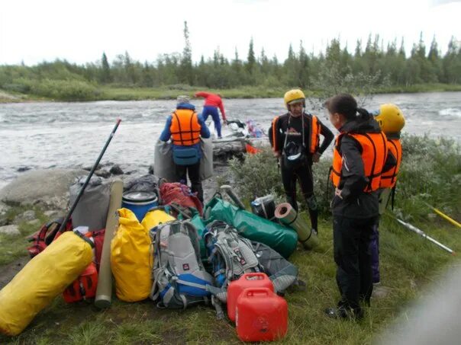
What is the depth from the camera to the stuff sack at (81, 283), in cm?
333.6
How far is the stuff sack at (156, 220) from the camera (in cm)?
410.5
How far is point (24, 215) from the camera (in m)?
6.449
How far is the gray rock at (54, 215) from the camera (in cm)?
653.5
